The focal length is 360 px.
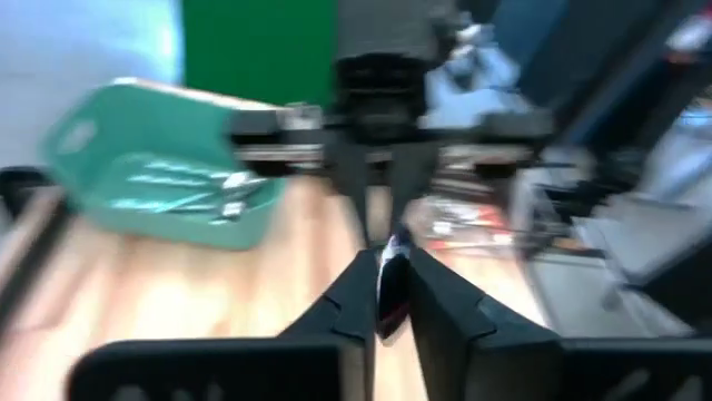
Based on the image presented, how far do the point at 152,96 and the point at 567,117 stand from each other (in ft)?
2.178

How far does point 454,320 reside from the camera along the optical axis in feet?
0.218

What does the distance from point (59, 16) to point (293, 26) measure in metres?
1.701

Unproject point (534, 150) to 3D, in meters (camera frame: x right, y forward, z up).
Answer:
(0.105, 0.216, 0.032)

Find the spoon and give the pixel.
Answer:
(392, 258)

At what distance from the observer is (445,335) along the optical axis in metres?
0.072

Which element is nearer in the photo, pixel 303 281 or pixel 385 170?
pixel 385 170

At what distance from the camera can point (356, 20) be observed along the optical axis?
0.583 ft

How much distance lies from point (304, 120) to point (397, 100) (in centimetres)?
5.8

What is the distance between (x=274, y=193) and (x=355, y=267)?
39.6 centimetres

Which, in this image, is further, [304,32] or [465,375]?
[304,32]

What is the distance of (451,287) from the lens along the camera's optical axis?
0.079 metres

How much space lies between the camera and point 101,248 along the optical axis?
462 millimetres

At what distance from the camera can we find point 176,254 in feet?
1.598

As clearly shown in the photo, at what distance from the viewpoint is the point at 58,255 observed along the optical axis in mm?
441

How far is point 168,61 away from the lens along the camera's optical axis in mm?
2119

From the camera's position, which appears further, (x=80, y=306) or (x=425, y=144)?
(x=80, y=306)

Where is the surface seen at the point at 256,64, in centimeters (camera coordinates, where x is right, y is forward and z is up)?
(-45.5, 158.2, 61.7)
